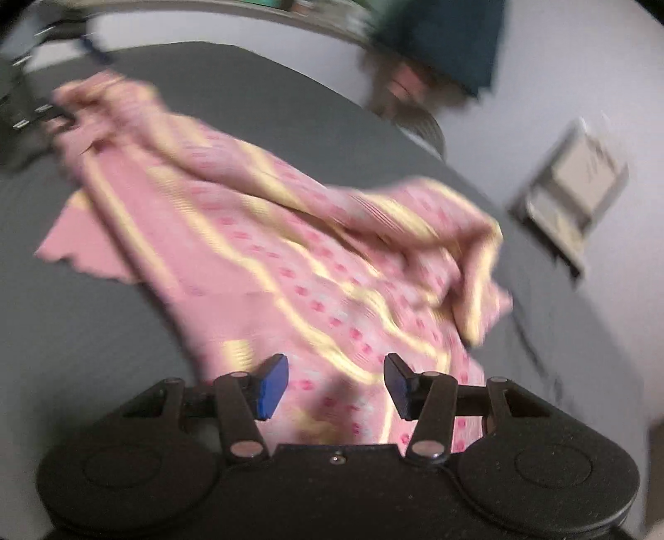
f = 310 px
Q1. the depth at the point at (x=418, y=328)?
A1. 253 millimetres

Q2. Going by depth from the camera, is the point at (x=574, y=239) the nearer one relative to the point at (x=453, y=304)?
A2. Nope

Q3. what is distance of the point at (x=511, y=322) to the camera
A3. 354 millimetres

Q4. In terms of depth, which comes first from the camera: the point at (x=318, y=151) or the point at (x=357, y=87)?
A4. The point at (x=318, y=151)

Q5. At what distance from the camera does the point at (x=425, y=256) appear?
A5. 261 millimetres

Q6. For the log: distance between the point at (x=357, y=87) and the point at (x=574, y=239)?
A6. 1290 millimetres

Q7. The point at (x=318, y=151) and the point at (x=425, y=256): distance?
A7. 248 millimetres

